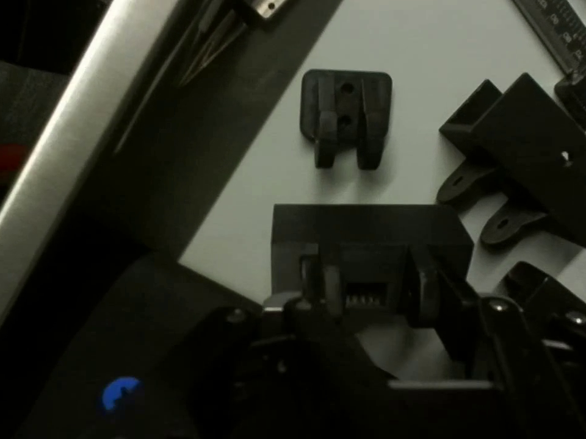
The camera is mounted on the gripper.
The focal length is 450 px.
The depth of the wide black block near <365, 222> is 7 inches.
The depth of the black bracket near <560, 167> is 7 inches.
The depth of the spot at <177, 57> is 7 inches.
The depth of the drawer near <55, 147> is 6 inches.
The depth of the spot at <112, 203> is 8 inches.
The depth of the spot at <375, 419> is 3 inches.
